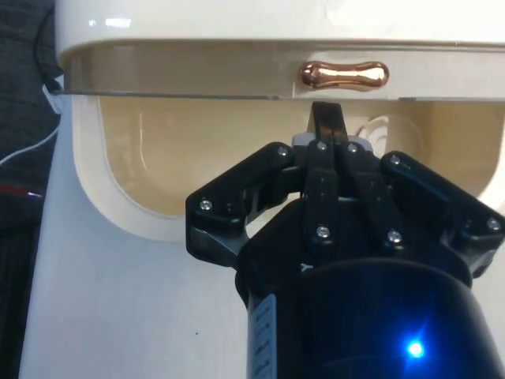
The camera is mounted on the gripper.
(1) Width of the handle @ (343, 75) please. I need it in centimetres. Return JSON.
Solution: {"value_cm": 1.2}
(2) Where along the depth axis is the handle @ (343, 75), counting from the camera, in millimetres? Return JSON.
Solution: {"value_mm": 241}
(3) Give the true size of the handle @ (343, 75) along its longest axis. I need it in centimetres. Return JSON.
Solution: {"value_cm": 4.5}
